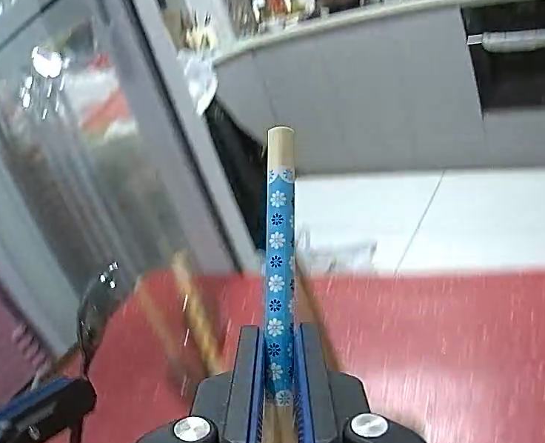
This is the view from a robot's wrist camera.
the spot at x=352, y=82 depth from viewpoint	1.96 meters.
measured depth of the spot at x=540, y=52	1.41 meters.
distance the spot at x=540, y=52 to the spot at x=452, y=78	0.39 meters.
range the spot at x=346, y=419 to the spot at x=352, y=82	2.01 meters.
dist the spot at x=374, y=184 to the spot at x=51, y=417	2.02 meters.
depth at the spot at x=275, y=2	2.31 meters.
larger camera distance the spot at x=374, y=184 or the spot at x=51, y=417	The spot at x=374, y=184.
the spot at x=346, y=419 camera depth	0.09 meters.
